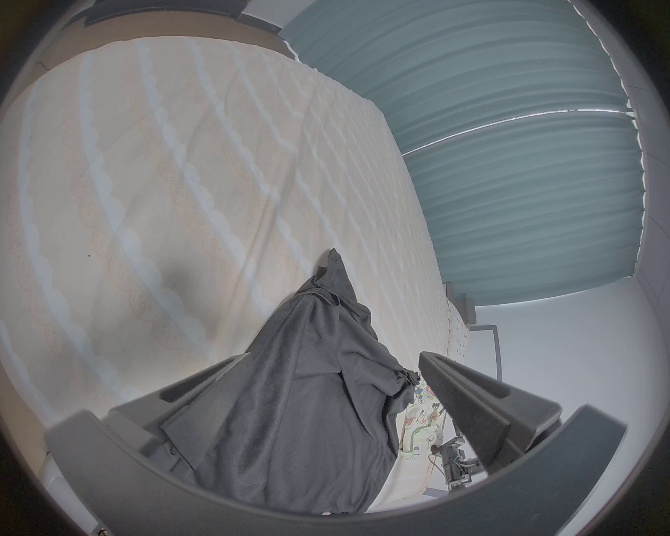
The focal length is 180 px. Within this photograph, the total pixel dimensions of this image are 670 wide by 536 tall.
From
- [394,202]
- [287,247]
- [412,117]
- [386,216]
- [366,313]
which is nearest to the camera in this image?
[287,247]

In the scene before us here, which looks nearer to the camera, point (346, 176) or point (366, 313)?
point (366, 313)

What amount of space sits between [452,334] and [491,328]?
2.013 ft

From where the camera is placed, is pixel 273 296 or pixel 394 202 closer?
pixel 273 296

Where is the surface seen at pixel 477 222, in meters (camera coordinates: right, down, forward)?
(1.194, -0.377, 1.240)

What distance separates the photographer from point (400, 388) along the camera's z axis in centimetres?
37.2

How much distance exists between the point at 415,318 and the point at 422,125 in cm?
133.8

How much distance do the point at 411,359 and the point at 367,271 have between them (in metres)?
0.367

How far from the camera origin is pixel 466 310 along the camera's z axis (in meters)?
1.593

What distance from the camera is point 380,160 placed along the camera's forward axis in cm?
57.5

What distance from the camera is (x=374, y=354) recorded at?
30.5 cm

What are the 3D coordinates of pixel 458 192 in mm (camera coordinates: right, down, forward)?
(980, -592, 1189)

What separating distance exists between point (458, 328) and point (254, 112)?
169.7cm

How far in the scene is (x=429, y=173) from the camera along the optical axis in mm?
1216

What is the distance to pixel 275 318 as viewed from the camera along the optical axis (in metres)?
0.180

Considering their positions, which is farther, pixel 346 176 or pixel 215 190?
pixel 346 176

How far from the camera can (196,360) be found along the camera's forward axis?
0.116 meters

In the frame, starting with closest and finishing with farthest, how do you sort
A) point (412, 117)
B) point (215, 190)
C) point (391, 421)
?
point (215, 190) < point (391, 421) < point (412, 117)

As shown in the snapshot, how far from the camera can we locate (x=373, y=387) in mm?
307

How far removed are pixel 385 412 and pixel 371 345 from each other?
191 mm

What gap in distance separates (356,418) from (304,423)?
0.422 ft

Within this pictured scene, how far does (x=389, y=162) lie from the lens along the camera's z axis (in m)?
0.667

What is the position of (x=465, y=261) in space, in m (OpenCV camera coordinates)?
(1.250, -0.062, 1.490)
